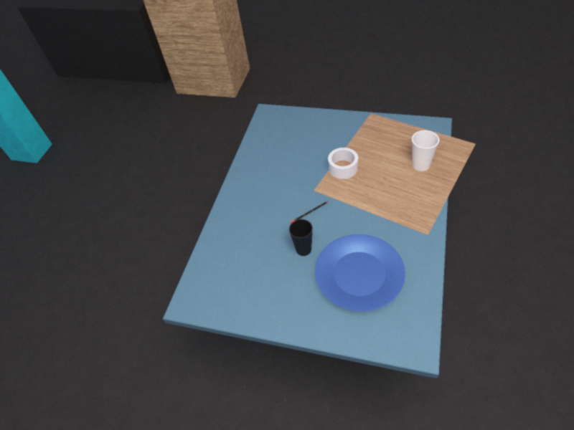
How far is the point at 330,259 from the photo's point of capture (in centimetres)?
127.9

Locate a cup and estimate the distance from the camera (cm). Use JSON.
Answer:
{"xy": [423, 154], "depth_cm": 139.0}

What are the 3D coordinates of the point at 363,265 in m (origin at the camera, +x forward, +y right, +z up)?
(1.262, 0.213, -0.141)

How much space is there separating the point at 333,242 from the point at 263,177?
0.366 metres

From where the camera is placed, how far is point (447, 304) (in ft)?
6.153

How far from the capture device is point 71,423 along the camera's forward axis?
68.52 inches

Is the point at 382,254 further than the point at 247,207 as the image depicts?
No

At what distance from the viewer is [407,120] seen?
161.8 centimetres

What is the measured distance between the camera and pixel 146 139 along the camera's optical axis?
274.5 cm

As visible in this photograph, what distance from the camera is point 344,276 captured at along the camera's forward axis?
124.7 centimetres

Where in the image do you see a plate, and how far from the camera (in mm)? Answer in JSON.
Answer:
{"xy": [359, 272], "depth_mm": 1249}

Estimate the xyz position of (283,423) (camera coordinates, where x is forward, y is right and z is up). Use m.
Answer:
(1.659, -0.012, -0.764)

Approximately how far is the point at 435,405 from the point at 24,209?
2275mm

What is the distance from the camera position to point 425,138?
56.34 inches

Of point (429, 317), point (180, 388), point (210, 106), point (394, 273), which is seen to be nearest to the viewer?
point (429, 317)

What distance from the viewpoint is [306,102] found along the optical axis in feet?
9.187

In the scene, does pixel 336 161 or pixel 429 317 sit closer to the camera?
pixel 429 317

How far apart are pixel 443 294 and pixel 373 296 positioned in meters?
0.840

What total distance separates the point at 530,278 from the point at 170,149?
198.4 centimetres
